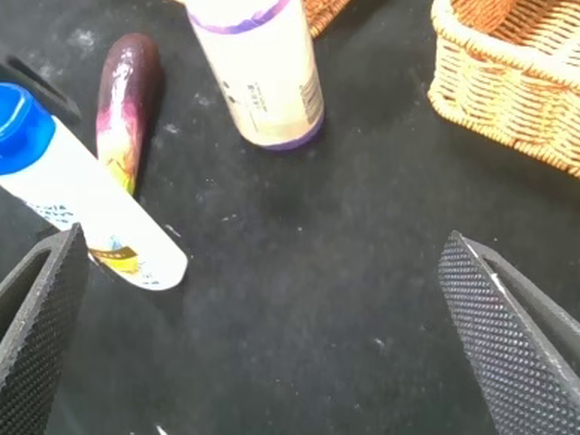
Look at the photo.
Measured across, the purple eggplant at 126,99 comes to 45 mm.
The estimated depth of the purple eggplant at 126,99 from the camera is 376 mm.
